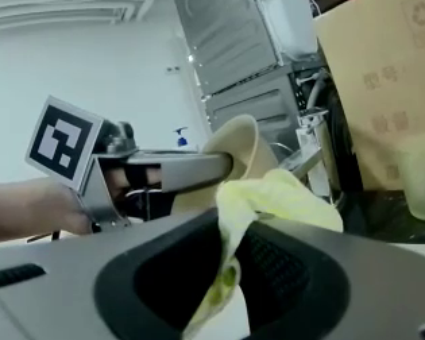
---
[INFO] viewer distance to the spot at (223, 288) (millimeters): 111
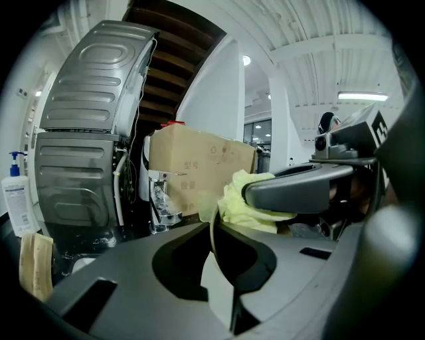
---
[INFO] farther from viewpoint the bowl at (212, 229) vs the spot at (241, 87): spot at (241, 87)
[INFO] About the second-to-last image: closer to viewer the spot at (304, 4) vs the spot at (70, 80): spot at (304, 4)
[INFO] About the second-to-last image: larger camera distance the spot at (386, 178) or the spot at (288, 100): spot at (288, 100)
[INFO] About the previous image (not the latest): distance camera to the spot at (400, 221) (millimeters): 225
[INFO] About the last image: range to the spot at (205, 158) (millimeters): 383
